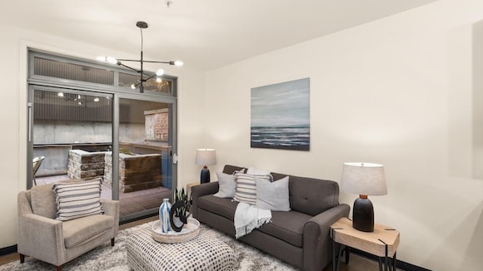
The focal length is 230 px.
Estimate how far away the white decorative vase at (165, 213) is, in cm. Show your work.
Edge pixels: (165, 198), (164, 233)
True size ≈ 33.7 cm
Size in pixels = sqrt((165 - 164)^2 + (233 - 198)^2) = 35 px
Distance = focal length * true size / size in pixels = 230 * 33.7 / 35 = 221.5 cm
